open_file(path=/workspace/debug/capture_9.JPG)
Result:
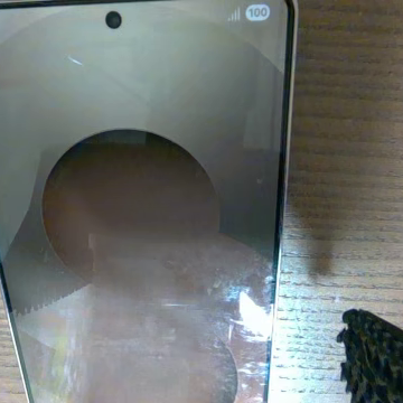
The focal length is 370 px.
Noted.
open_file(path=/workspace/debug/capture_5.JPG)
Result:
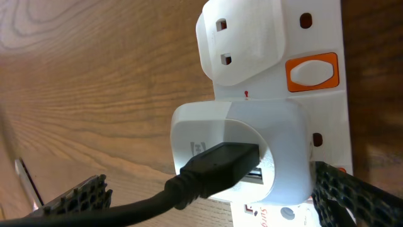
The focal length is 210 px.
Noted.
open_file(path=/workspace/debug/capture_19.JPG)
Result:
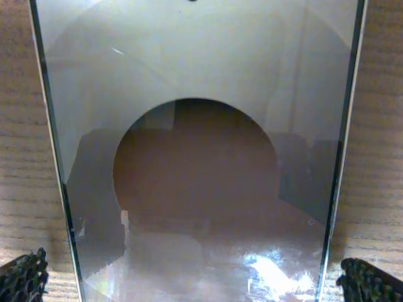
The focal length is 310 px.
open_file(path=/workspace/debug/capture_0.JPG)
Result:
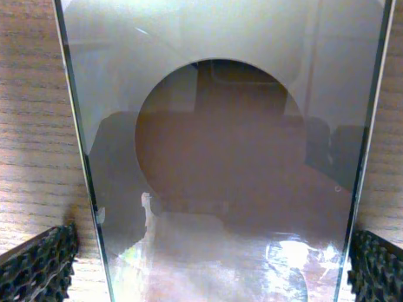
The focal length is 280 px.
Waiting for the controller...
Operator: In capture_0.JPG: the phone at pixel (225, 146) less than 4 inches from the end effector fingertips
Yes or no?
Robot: Yes.
